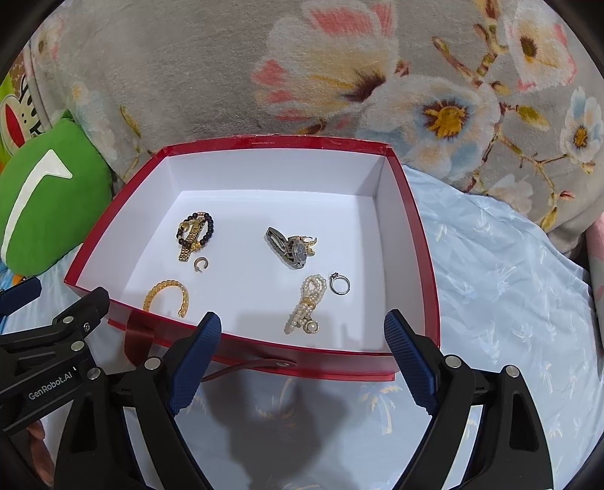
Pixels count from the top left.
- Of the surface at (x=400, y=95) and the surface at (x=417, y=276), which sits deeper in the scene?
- The surface at (x=400, y=95)
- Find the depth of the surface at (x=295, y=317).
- 230 mm
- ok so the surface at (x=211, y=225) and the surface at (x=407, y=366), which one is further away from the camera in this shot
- The surface at (x=211, y=225)
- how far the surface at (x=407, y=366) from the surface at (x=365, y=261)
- 193 mm
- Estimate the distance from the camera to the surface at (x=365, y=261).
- 267 mm
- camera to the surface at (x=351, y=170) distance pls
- 297 mm
